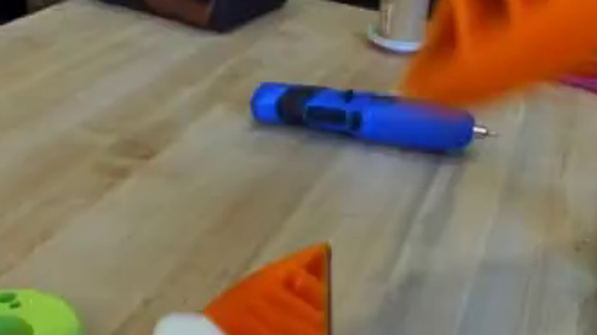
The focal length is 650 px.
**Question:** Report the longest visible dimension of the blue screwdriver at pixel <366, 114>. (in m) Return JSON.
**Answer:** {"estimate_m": 0.208}

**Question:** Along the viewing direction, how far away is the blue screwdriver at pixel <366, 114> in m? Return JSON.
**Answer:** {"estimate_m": 0.582}

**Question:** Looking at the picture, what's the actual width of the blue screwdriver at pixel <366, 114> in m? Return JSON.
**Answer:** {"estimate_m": 0.043}

